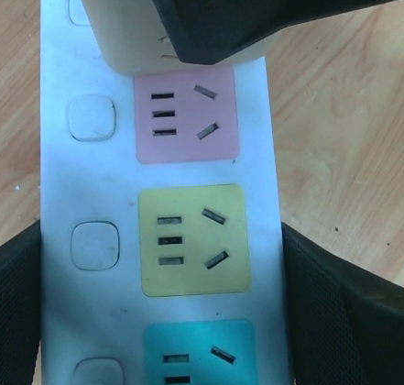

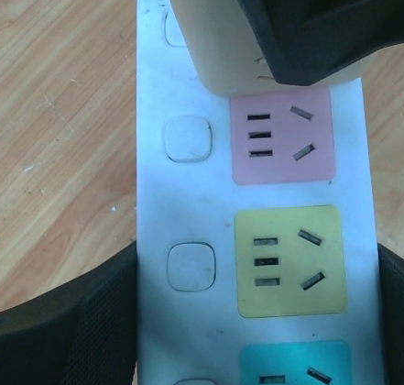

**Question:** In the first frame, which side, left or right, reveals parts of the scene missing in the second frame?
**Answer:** right

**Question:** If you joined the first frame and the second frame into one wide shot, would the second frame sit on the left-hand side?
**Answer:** yes

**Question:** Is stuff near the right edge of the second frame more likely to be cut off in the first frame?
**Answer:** no

